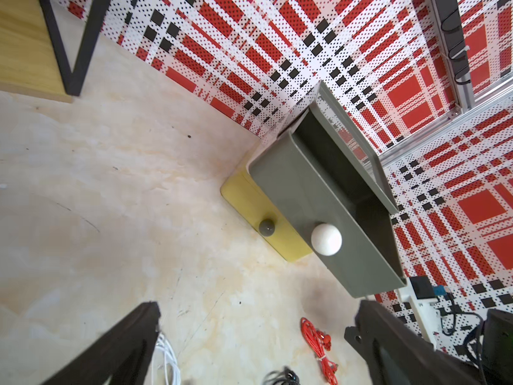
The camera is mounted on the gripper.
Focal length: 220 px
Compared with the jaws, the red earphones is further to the right in the image.
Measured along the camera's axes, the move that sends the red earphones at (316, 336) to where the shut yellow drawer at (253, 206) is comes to 11.0 centimetres left, 21.1 centimetres up and 0.6 centimetres forward.
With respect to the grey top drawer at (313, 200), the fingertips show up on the left side of the frame.
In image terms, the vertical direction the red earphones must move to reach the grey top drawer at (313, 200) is up.
